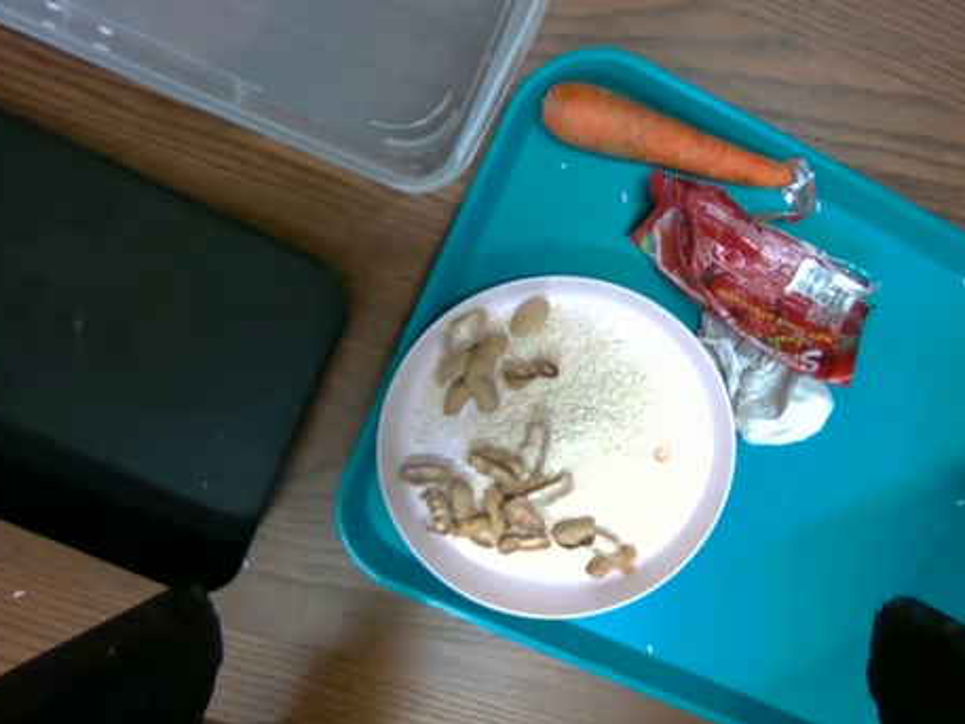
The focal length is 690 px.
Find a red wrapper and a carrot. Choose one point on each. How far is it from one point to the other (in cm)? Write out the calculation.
Red wrapper: pixel (759, 275), depth ≈ 34.7 cm
Carrot: pixel (594, 117), depth ≈ 31.8 cm
Offset in the image plane ≈ 11.0 cm
Depth offset = 34.7 - 31.8 = 2.9 cm
Distance = √(offset in the image plane² + depth offset²) = √(11.0² + 2.9²) = 11.4 cm
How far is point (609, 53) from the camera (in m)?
0.323
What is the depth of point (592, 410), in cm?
36.5
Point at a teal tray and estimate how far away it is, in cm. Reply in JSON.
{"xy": [909, 505], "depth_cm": 39.4}
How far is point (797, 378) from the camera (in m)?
0.342
